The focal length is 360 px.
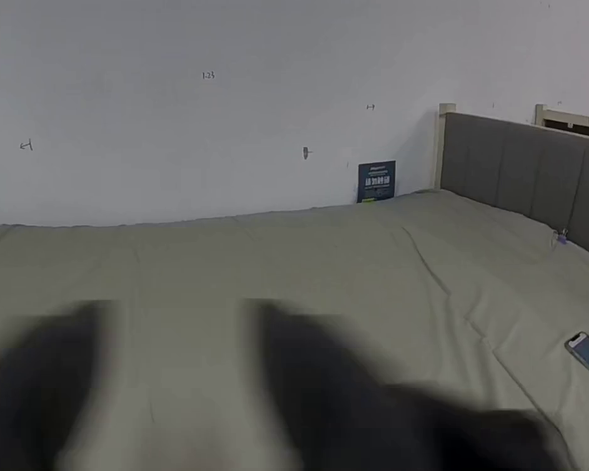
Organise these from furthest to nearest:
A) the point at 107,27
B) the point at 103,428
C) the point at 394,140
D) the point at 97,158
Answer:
the point at 394,140 > the point at 97,158 > the point at 107,27 > the point at 103,428

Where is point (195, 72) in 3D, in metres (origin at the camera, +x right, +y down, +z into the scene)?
(-0.301, -0.520, 1.019)

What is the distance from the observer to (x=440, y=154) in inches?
54.85

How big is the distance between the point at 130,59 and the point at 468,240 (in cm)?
116.3

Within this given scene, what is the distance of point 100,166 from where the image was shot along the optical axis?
1028 mm

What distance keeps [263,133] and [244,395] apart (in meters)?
0.898

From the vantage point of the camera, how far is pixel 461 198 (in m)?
1.262

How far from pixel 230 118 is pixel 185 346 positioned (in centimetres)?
79.4

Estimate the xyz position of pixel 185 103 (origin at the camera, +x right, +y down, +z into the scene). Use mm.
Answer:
(-341, -423, 1047)

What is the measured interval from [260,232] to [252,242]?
7.4cm

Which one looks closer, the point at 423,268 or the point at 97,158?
the point at 423,268

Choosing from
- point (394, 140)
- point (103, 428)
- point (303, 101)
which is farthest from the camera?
point (394, 140)

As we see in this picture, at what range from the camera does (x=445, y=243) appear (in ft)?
3.202

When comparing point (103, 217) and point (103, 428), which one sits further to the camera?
point (103, 217)

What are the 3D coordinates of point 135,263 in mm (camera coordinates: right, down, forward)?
(-382, 81, 815)

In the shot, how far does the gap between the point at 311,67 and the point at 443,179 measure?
2.274 ft

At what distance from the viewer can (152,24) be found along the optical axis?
35.58 inches

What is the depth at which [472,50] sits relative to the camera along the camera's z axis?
4.554 ft

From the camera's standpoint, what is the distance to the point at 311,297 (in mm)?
756

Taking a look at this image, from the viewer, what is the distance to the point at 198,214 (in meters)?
1.214

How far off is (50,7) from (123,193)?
2.252ft

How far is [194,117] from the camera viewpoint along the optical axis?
1076 millimetres
